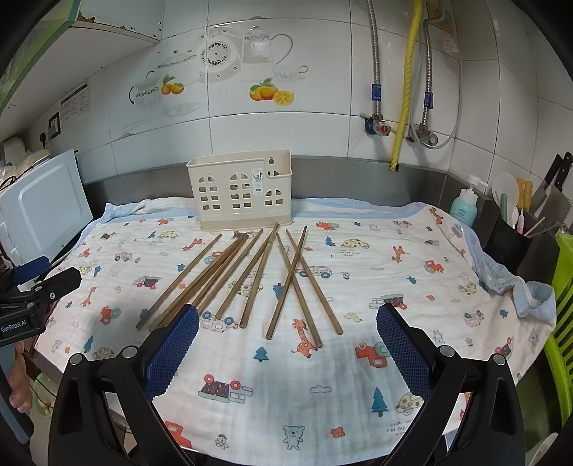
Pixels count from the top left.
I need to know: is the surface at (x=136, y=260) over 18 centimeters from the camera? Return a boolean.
True
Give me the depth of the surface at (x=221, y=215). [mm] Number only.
419
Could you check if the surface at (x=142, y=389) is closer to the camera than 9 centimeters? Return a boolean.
True
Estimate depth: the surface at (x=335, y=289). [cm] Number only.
30.7
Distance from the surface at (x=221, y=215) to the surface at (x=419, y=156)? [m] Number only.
0.523
